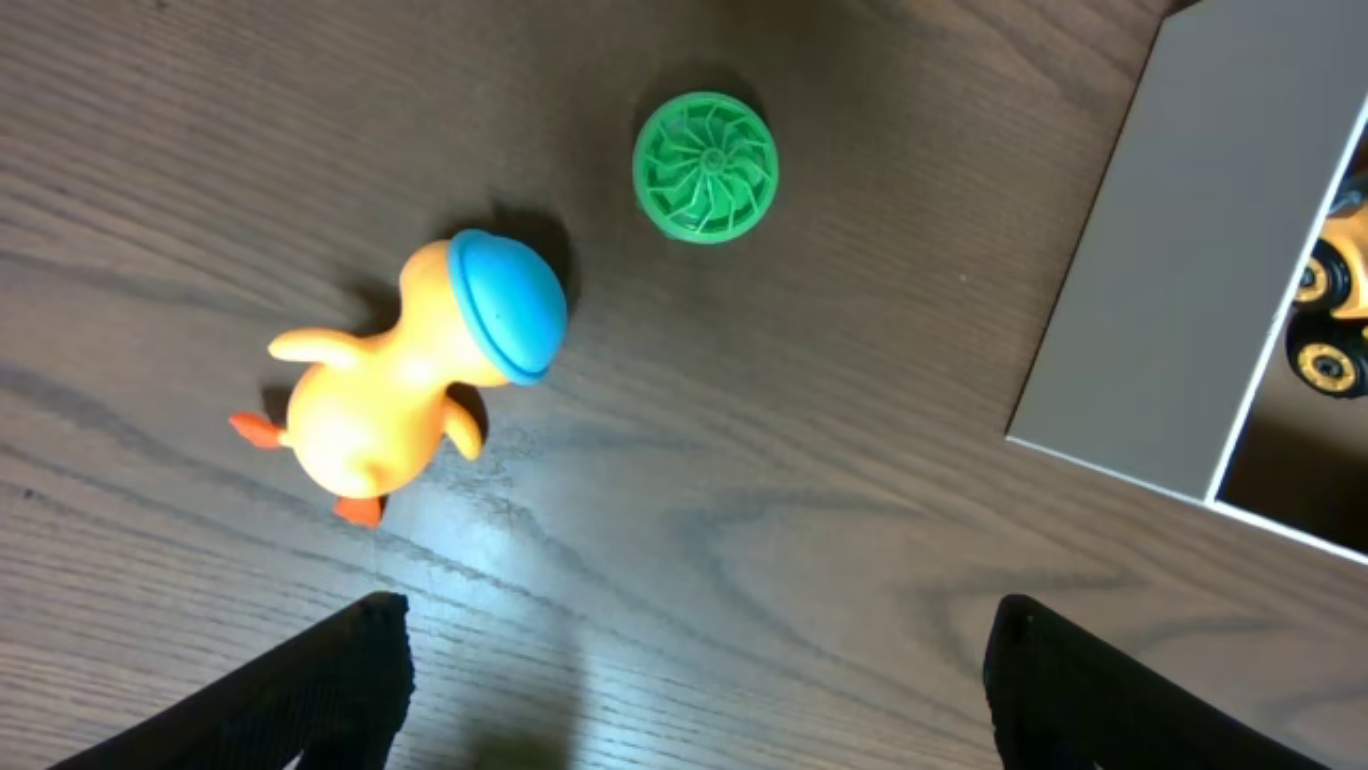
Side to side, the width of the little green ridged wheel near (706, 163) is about 5 centimetres.
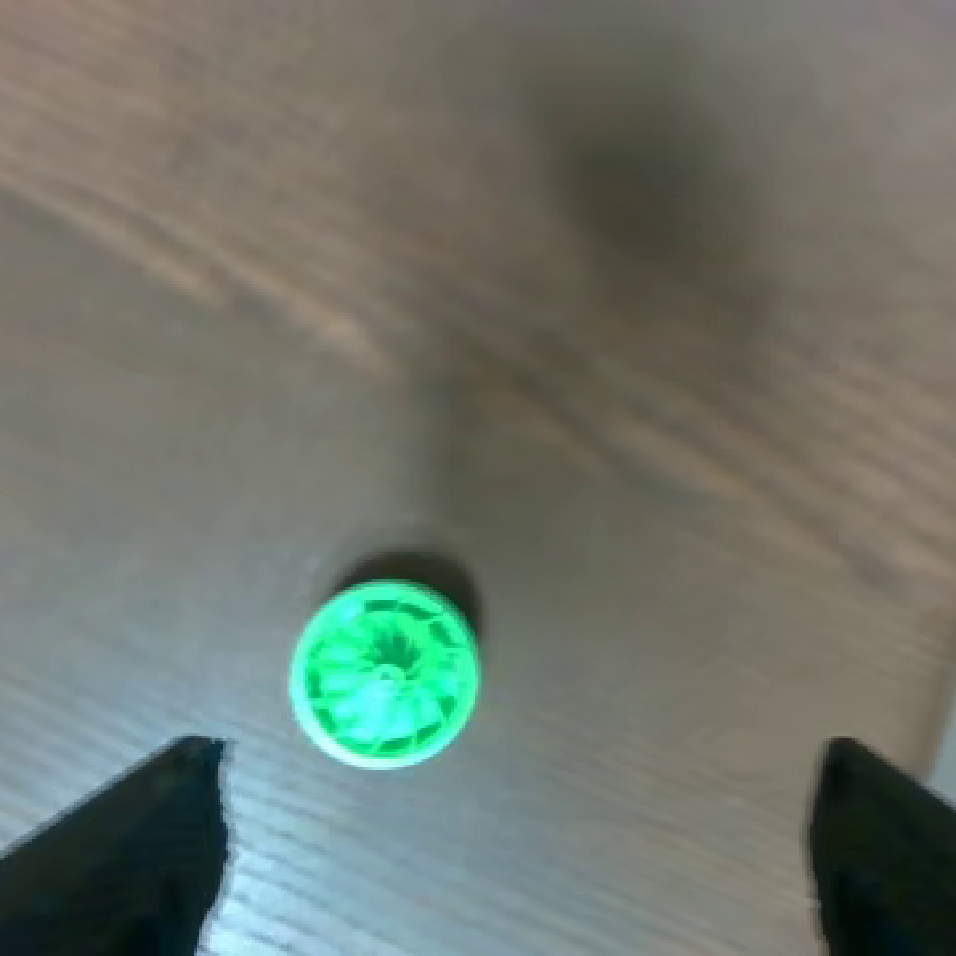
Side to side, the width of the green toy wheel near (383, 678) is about 5 centimetres.
